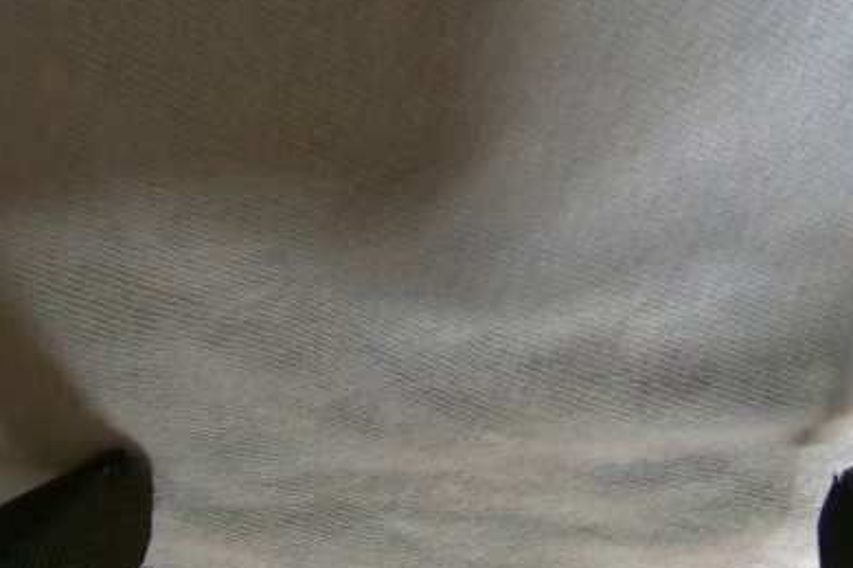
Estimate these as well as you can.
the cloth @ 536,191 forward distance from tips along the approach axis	0.6 cm.
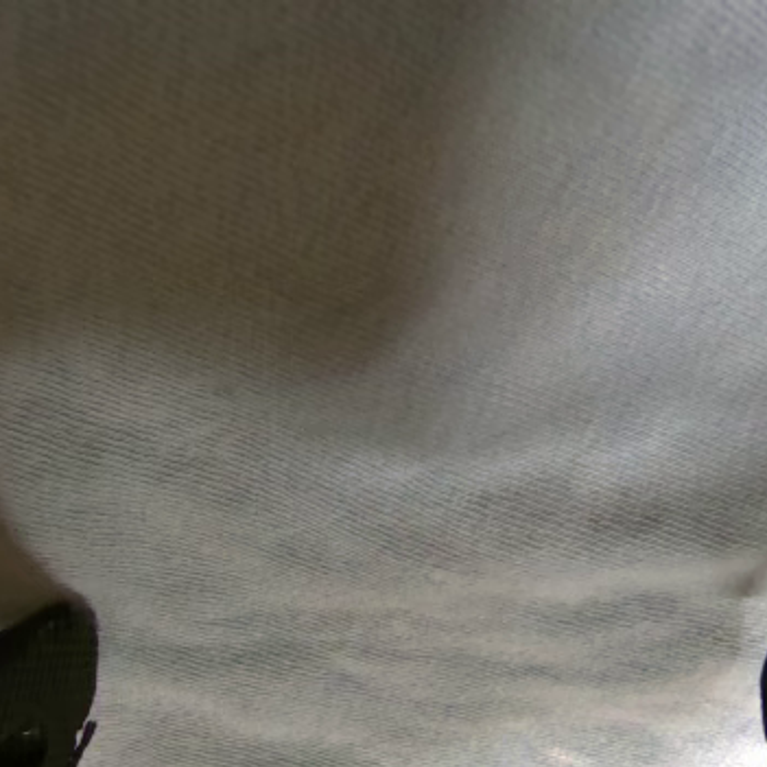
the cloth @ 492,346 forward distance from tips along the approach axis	0.5 cm.
